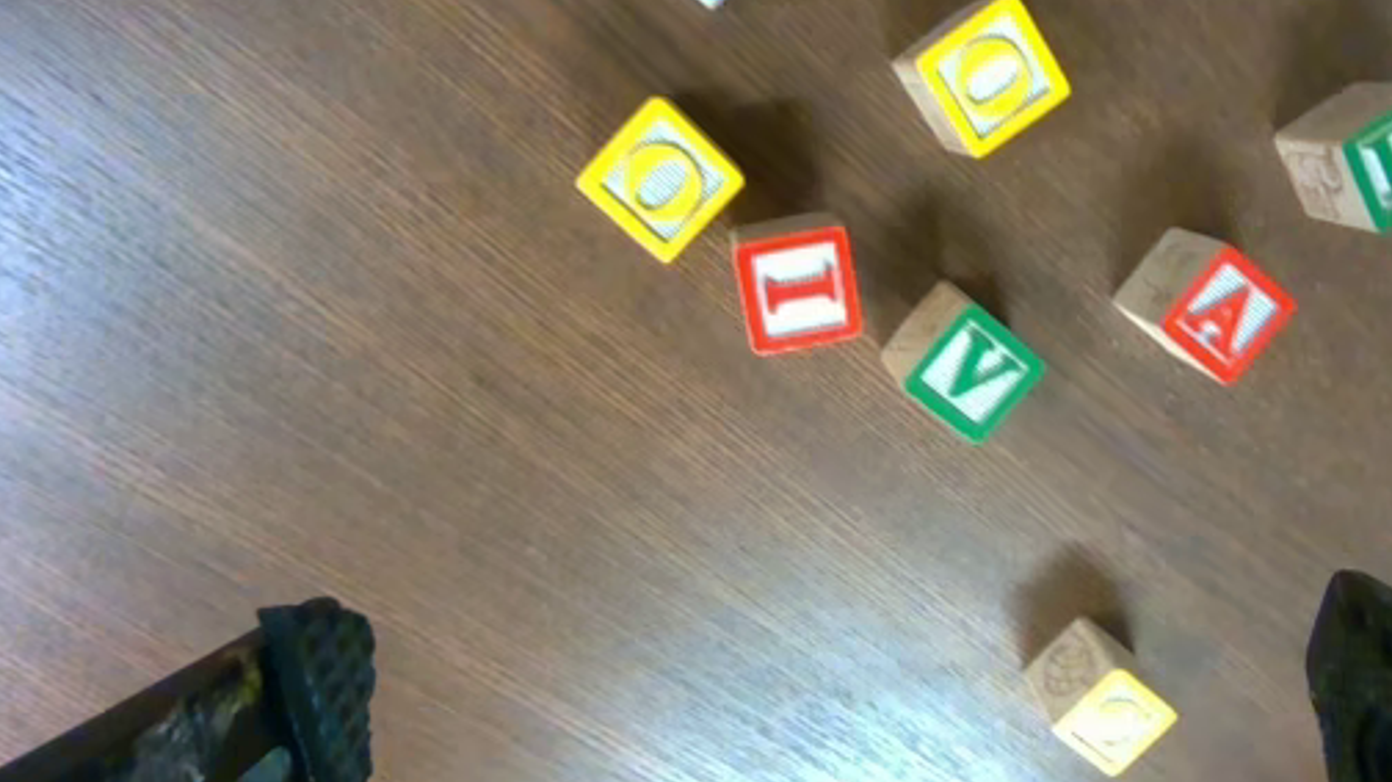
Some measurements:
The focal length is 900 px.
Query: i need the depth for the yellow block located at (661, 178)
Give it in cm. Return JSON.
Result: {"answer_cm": 22.2}
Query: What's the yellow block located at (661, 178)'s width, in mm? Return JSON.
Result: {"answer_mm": 31}
